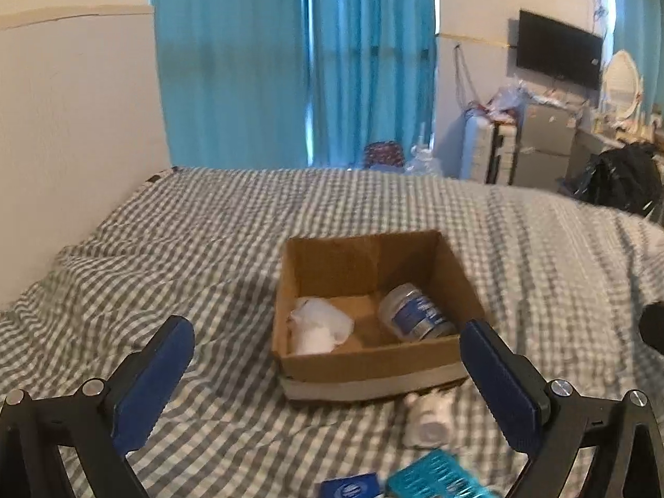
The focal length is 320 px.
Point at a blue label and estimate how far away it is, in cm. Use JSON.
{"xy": [415, 312], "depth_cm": 34.3}
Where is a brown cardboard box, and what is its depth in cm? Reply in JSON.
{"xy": [371, 361], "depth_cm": 26.2}
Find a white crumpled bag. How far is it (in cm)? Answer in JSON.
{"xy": [318, 325], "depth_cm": 33.2}
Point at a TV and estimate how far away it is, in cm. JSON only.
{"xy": [559, 50], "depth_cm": 146.7}
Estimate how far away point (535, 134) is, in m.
1.548
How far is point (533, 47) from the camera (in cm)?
152.8
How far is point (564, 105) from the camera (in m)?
1.473
